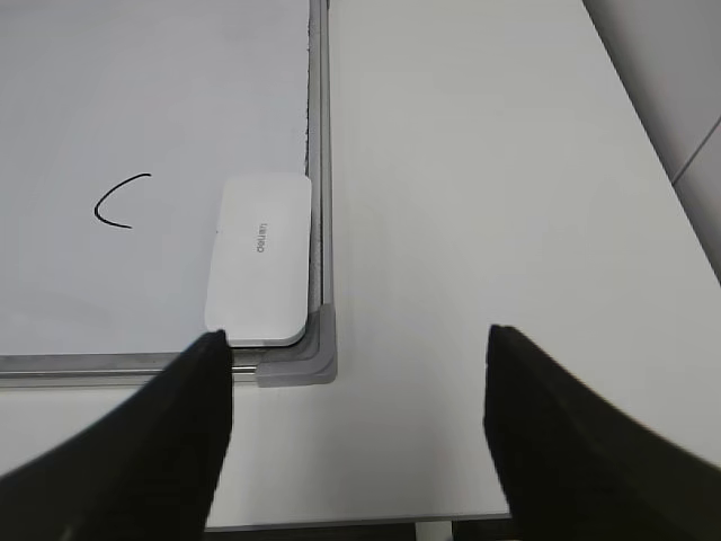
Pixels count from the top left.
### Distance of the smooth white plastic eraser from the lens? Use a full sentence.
The camera is separated from the smooth white plastic eraser by 13.1 in.

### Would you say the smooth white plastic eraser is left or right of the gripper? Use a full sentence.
The lateral correction needed for the smooth white plastic eraser is to the left.

